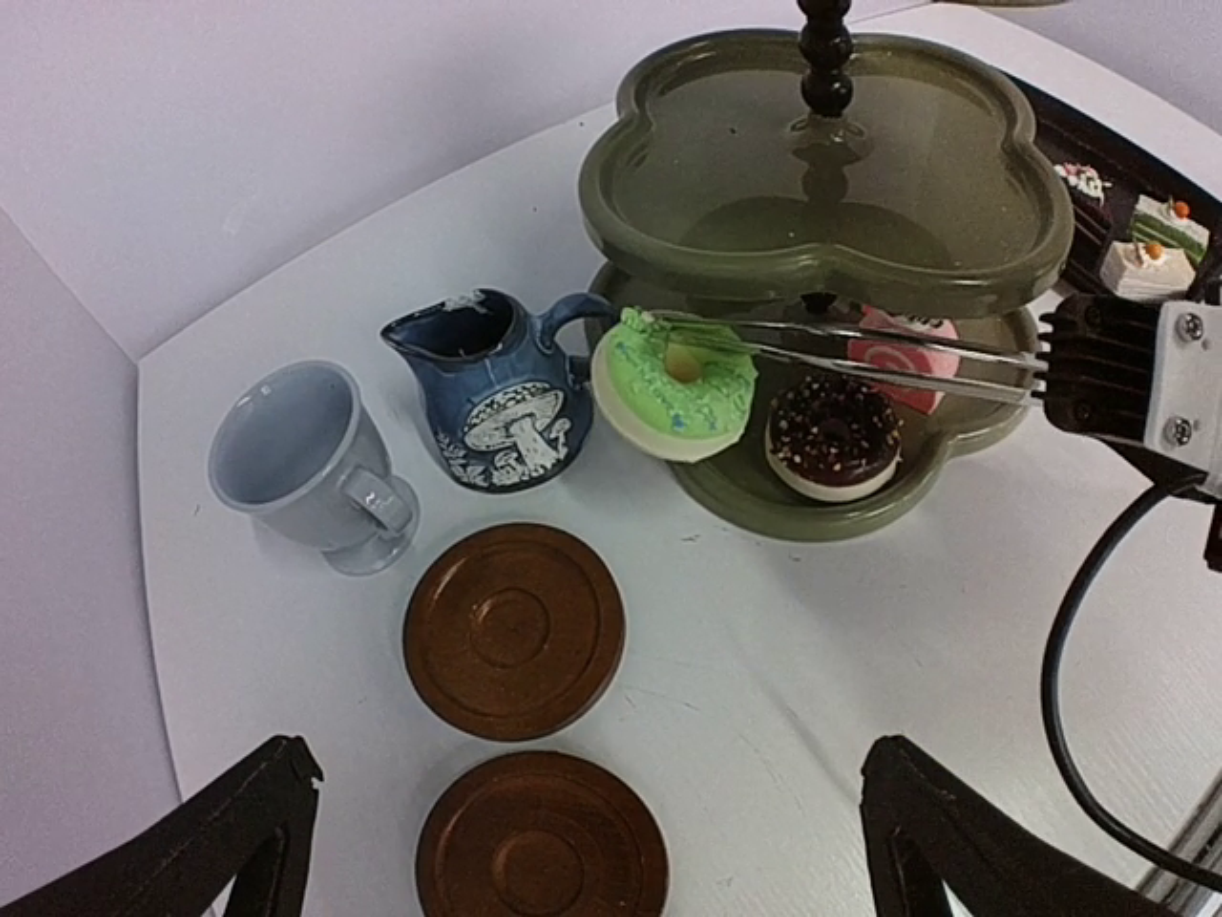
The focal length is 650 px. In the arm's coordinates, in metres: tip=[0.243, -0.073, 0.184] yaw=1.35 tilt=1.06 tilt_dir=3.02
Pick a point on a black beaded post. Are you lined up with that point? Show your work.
Black beaded post: at (825, 46)
Going straight down, the gripper lands at: (671, 821)
Gap right in the image ≈ 0.099 m
Gap up in the image ≈ 0.258 m
Image right, in the arm's axes = (cos(yaw), sin(yaw)) = (cos(1.35), sin(1.35)) = (0.219, 0.976)
Image up, in the arm's axes = (-sin(yaw), cos(yaw)) = (-0.976, 0.219)
Move = gap right * image right + gap up * image up = 0.099 * (0.219, 0.976) + 0.258 * (-0.976, 0.219) = (-0.230, 0.153) m
New position = tip + move = (0.243, -0.073) + (-0.230, 0.153) = (0.013, 0.080) m
Distance to move = sqrt((-0.230)^2 + 0.153^2) = 0.276 m
Lined up (within 0.02 m)? 0.276 >= 0.02, so no
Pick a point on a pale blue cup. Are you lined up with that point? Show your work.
Pale blue cup: at (298, 459)
Going straight down, the gripper lands at: (671, 821)
Gap right in the image ≈ -0.184 m
Gap up in the image ≈ 0.170 m
Image right, in the arm's axes = (cos(yaw), sin(yaw)) = (cos(1.35), sin(1.35)) = (0.219, 0.976)
Image up, in the arm's axes = (-sin(yaw), cos(yaw)) = (-0.976, 0.219)
Move = gap right * image right + gap up * image up = -0.184 * (0.219, 0.976) + 0.170 * (-0.976, 0.219) = (-0.206, -0.142) m
New position = tip + move = (0.243, -0.073) + (-0.206, -0.142) = (0.037, -0.215) m
Distance to move = sqrt((-0.206)^2 + (-0.142)^2) = 0.250 m
Lined up (within 0.02 m)? 0.250 >= 0.02, so no
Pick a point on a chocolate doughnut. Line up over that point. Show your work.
Chocolate doughnut: at (833, 428)
Going straight down, the gripper lands at: (671, 821)
Gap right in the image ≈ 0.089 m
Gap up in the image ≈ 0.169 m
Image right, in the arm's axes = (cos(yaw), sin(yaw)) = (cos(1.35), sin(1.35)) = (0.219, 0.976)
Image up, in the arm's axes = (-sin(yaw), cos(yaw)) = (-0.976, 0.219)
Move = gap right * image right + gap up * image up = 0.089 * (0.219, 0.976) + 0.169 * (-0.976, 0.219) = (-0.145, 0.124) m
New position = tip + move = (0.243, -0.073) + (-0.145, 0.124) = (0.098, 0.051) m
Distance to move = sqrt((-0.145)^2 + 0.124^2) = 0.191 m
Lined up before moving (within 0.02 m)? 0.191 >= 0.02, so no
